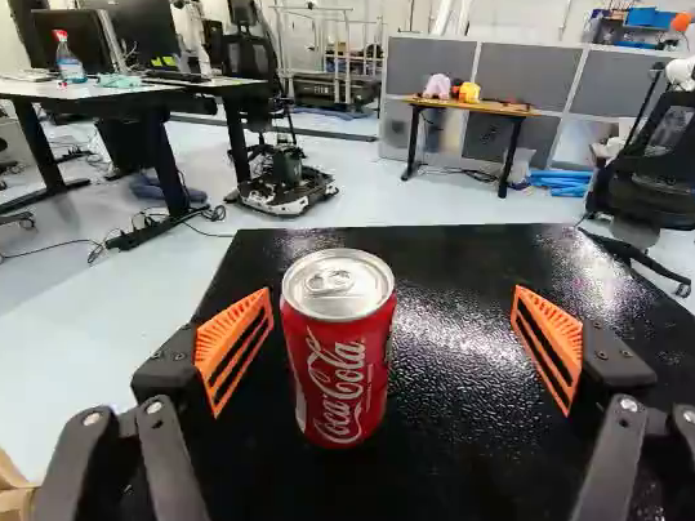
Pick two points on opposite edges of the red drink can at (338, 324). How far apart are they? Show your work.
Actual span ≈ 11.6 cm
Edges: (338, 249), (338, 448)
Span in the image = 448 − 249 = 199 px
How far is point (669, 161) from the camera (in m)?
1.369
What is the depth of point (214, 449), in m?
0.175
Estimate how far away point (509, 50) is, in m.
2.628
